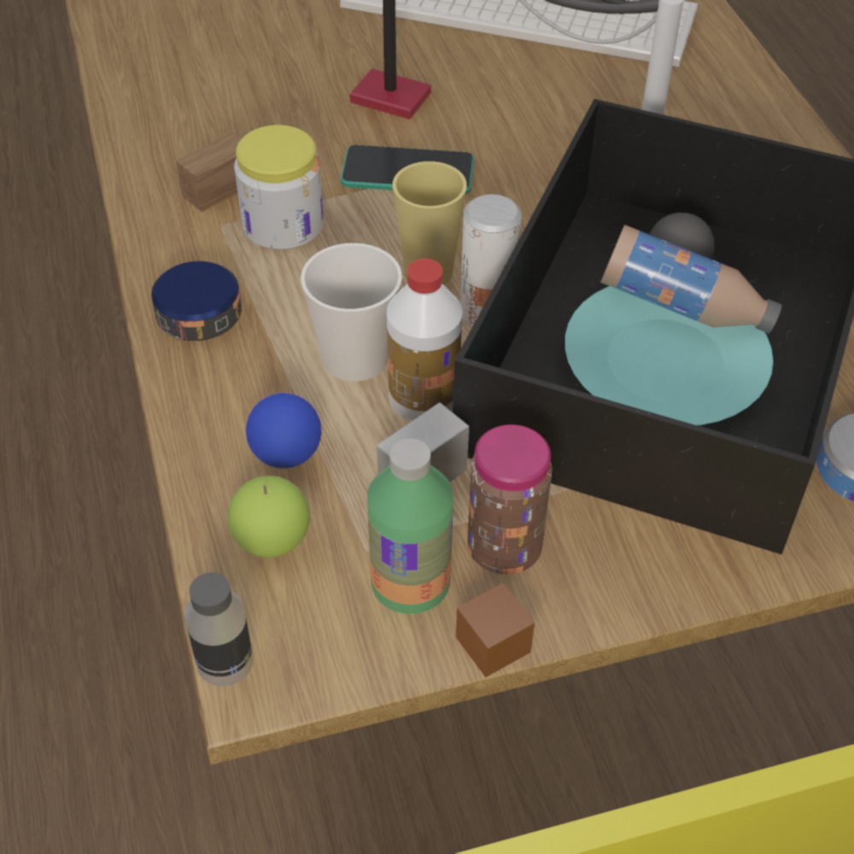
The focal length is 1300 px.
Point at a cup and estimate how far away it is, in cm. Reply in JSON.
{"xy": [351, 287], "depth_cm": 122.7}
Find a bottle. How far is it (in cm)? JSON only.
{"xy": [410, 530], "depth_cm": 97.1}
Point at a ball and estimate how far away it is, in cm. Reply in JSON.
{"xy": [283, 430], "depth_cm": 110.8}
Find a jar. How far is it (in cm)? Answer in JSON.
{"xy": [508, 499], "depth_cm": 100.0}
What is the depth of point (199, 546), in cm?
110.0
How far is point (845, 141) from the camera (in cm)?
303.4
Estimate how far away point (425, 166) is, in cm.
126.5
